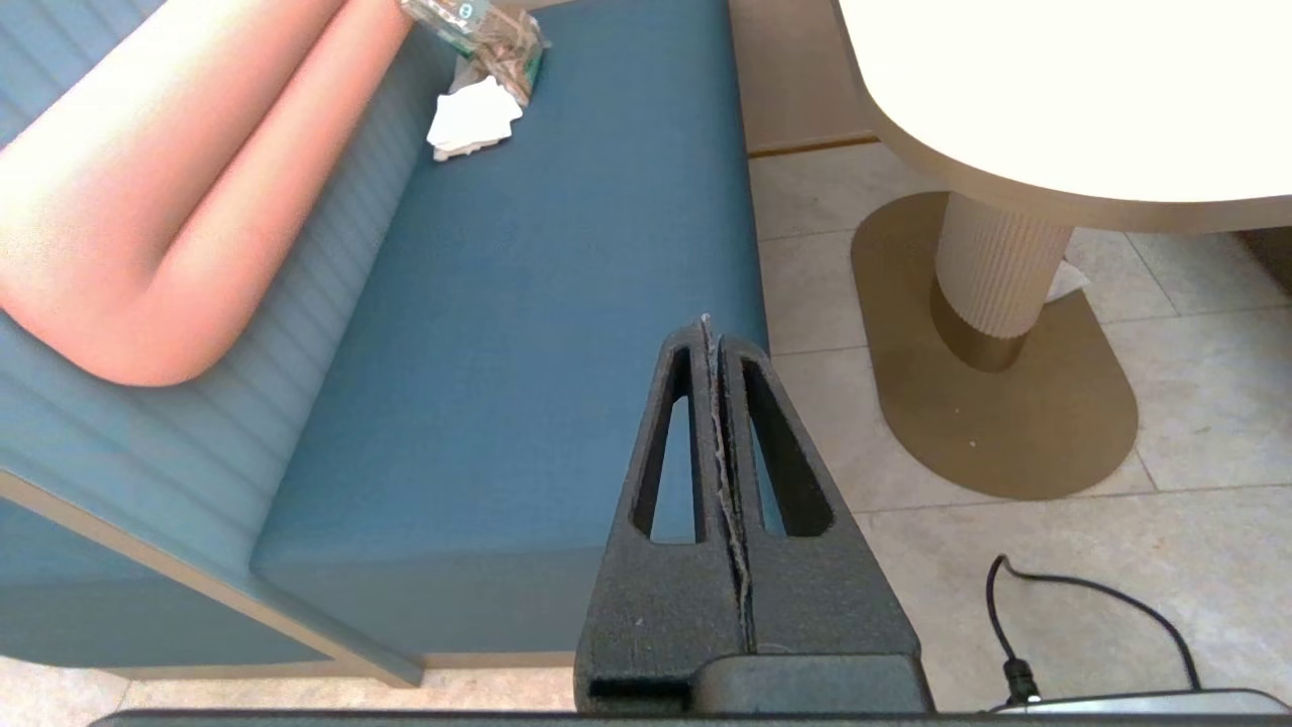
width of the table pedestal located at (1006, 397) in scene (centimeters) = 38.4
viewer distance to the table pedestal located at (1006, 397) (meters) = 1.017
